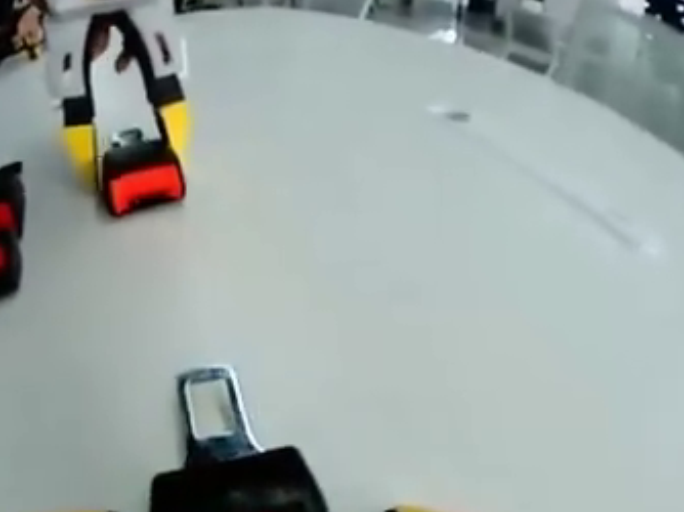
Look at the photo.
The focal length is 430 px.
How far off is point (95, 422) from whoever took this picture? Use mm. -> 133 mm
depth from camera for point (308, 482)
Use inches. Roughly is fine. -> 4 in
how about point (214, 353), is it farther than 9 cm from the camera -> yes
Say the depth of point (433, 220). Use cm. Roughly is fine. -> 27 cm
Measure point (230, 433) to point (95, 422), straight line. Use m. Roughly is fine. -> 0.05 m
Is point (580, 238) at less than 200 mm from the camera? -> no
